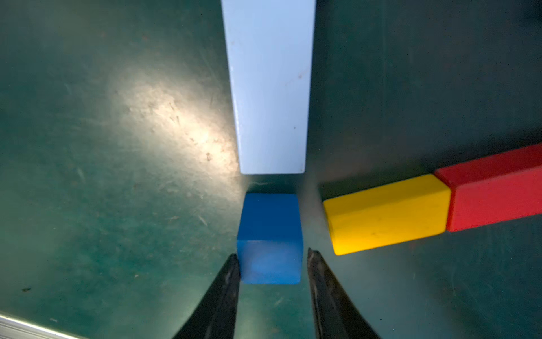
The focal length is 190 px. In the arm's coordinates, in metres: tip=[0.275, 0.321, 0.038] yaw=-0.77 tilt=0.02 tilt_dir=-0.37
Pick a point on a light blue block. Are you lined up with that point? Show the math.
Light blue block: pixel (270, 88)
Where the gripper would land: (279, 275)
Offset right in the picture ≈ -0.004 m
Offset up in the picture ≈ 0.081 m
Picture right, in the arm's axes = (cos(yaw), sin(yaw)) = (cos(-0.77), sin(-0.77)) = (0.718, -0.696)
Picture up, in the arm's axes = (-sin(yaw), cos(yaw)) = (0.696, 0.718)
Move = offset right × picture right + offset up × picture up = -0.004 × (0.718, -0.696) + 0.081 × (0.696, 0.718) = (0.054, 0.061) m
New position = tip + move = (0.275, 0.321) + (0.054, 0.061) = (0.329, 0.382) m
Length of the move = √(0.054² + 0.061²) = 0.081 m
Lined up (within 0.02 m)? 0.081 ≥ 0.02, so no
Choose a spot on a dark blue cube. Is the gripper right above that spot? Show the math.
Dark blue cube: pixel (270, 223)
Where the gripper would land: (279, 275)
Offset right in the picture ≈ -0.005 m
Offset up in the picture ≈ 0.027 m
Picture right, in the arm's axes = (cos(yaw), sin(yaw)) = (cos(-0.77), sin(-0.77)) = (0.718, -0.696)
Picture up, in the arm's axes = (-sin(yaw), cos(yaw)) = (0.696, 0.718)
Move = offset right × picture right + offset up × picture up = -0.005 × (0.718, -0.696) + 0.027 × (0.696, 0.718) = (0.015, 0.023) m
New position = tip + move = (0.275, 0.321) + (0.015, 0.023) = (0.290, 0.344) m
Length of the move = √(0.015² + 0.023²) = 0.027 m
Lined up (within 0.02 m)? 0.027 ≥ 0.02, so no
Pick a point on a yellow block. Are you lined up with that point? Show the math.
Yellow block: pixel (387, 211)
Where the gripper would land: (279, 275)
Offset right in the picture ≈ 0.053 m
Offset up in the picture ≈ 0.028 m
Picture right, in the arm's axes = (cos(yaw), sin(yaw)) = (cos(-0.77), sin(-0.77)) = (0.718, -0.696)
Picture up, in the arm's axes = (-sin(yaw), cos(yaw)) = (0.696, 0.718)
Move = offset right × picture right + offset up × picture up = 0.053 × (0.718, -0.696) + 0.028 × (0.696, 0.718) = (0.058, -0.017) m
New position = tip + move = (0.275, 0.321) + (0.058, -0.017) = (0.333, 0.304) m
Length of the move = √(0.058² + (-0.017)²) = 0.060 m
Lined up (within 0.02 m)? 0.060 ≥ 0.02, so no
